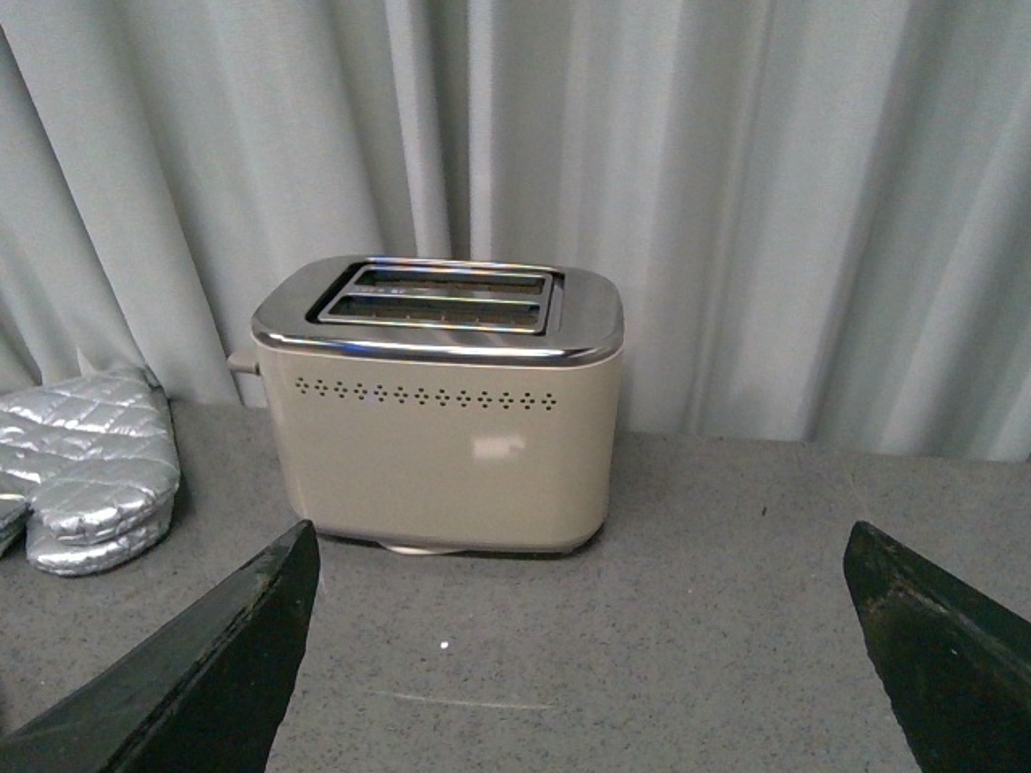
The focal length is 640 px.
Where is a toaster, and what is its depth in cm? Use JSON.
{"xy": [438, 405], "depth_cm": 40.6}
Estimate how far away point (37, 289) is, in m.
0.644
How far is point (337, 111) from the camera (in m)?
0.511
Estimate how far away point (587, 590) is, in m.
0.458
